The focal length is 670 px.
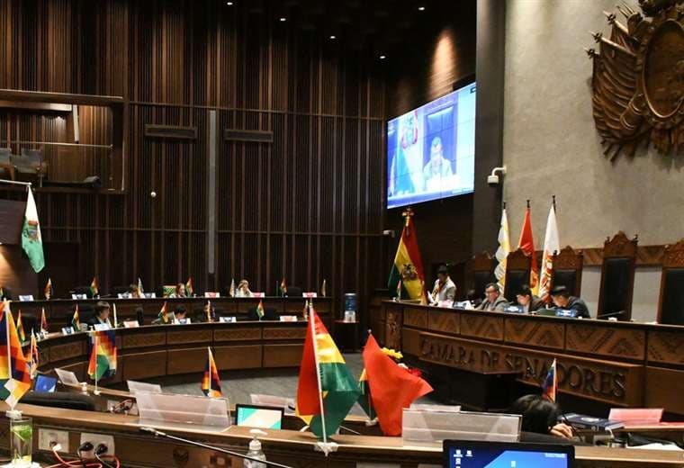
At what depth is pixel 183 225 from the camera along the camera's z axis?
546 inches

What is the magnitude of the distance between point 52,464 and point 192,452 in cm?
56

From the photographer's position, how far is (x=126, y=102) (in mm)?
13297

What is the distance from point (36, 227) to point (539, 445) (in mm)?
9287

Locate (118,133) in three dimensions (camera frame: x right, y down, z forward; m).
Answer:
(-4.52, -2.03, 13.51)

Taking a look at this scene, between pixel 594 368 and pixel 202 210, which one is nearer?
pixel 594 368

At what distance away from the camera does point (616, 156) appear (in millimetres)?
8266

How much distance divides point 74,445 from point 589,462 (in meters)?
1.76

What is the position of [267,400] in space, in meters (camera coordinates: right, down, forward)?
(-0.38, 0.85, 3.38)

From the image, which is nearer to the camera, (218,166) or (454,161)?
(454,161)

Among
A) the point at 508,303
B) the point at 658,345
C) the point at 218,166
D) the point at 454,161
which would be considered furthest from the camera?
the point at 218,166

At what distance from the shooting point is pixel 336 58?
14883 millimetres

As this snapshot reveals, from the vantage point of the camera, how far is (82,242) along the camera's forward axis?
13086 millimetres

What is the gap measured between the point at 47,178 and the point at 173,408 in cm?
1148

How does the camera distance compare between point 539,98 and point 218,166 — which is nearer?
point 539,98

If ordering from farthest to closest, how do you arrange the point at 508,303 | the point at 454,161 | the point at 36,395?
the point at 454,161, the point at 508,303, the point at 36,395

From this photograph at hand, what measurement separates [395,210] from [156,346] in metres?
6.86

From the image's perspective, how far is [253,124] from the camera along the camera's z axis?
14.4m

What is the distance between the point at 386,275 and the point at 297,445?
12.9 m

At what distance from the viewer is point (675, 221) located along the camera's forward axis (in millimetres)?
7301

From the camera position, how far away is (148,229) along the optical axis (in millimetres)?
13586

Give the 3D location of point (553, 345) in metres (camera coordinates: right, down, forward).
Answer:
(1.91, 1.00, 6.01)

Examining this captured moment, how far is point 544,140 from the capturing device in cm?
965
